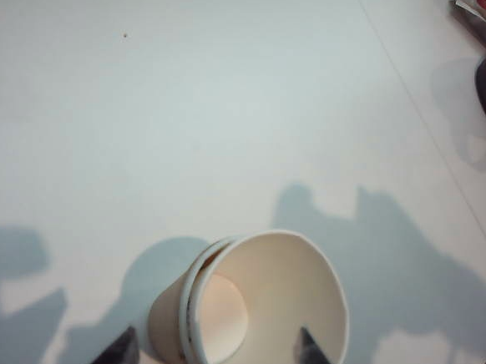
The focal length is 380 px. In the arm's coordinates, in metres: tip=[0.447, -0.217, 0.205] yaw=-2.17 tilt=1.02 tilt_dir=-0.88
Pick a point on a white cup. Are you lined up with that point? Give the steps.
White cup: pixel (226, 323)
Where the gripper would land if lowered straight down: (122, 358)
Error right in the picture ~ 0.065 m
Error up in the picture ~ 0.024 m
Picture right, in the arm's axes = (cos(yaw), sin(yaw)) = (cos(-2.17), sin(-2.17)) = (-0.564, -0.826)
Picture up, in the arm's axes = (-sin(yaw), cos(yaw)) = (0.826, -0.564)
Move = error right * picture right + error up * picture up = 0.065 * (-0.564, -0.826) + 0.024 * (0.826, -0.564) = (-0.017, -0.067) m
Target = tip + move = (0.447, -0.217) + (-0.017, -0.067) = (0.430, -0.284) m
Length of the move = sqrt((-0.017)**2 + (-0.067)**2) = 0.069 m
Lined up (within 0.02 m)? 0.069 >= 0.02, so no
